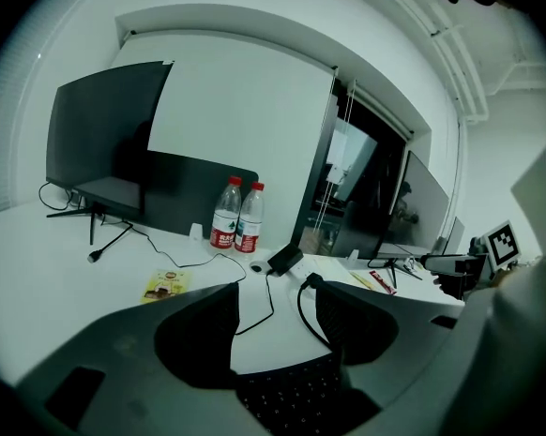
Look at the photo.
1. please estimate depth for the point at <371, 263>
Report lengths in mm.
568 millimeters
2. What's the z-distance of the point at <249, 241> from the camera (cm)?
36.5 centimeters
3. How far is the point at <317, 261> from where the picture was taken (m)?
0.492 meters
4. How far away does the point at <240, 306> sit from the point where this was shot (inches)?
9.4 inches
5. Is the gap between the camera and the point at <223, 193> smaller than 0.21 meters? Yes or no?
no
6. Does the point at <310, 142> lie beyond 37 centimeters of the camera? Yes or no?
yes
